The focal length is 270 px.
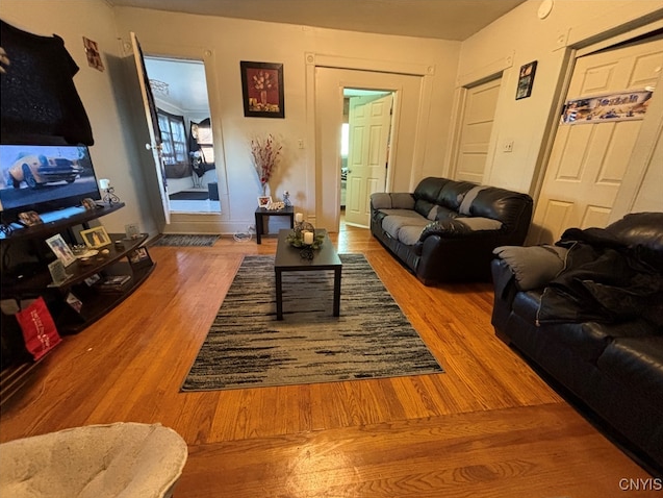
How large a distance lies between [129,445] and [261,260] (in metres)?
2.33

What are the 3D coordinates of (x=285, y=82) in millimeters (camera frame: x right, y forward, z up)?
(-594, 3504, 2144)

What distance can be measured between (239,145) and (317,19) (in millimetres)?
1746

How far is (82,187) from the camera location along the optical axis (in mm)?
2292

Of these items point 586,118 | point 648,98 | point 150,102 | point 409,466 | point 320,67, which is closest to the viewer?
point 409,466

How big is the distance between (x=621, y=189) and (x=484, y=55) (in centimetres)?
238

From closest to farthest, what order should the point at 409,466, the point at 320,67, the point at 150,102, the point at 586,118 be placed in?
the point at 409,466 → the point at 586,118 → the point at 150,102 → the point at 320,67

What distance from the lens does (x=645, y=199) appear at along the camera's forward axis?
183cm

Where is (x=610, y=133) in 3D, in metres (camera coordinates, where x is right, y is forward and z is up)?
(2.24, 2.18, 0.93)

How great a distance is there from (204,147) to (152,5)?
342cm

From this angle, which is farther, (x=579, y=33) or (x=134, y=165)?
(x=134, y=165)

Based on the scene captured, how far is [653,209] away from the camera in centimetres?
179

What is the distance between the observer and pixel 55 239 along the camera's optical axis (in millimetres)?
1877

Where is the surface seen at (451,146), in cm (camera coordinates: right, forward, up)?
(180, 408, 154)

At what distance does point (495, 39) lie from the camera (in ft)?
10.3

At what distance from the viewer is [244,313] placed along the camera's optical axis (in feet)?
6.90

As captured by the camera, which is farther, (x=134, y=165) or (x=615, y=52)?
(x=134, y=165)

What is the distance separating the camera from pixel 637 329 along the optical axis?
126 cm

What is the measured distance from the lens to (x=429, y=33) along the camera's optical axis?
351cm

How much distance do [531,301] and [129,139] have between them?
4.34 meters

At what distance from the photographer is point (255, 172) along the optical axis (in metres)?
3.77

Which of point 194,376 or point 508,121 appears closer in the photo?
point 194,376

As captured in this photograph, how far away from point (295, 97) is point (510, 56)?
8.23 ft
